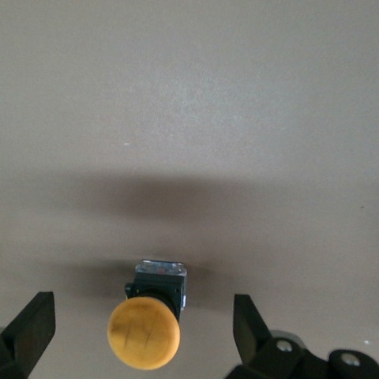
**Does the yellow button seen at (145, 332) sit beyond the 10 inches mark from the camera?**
No.

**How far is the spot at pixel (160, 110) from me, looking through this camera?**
Approx. 8.6 inches.

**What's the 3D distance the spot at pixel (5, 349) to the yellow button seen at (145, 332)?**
Approx. 2.7 inches.

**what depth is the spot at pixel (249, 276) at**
Approx. 9.3 inches.

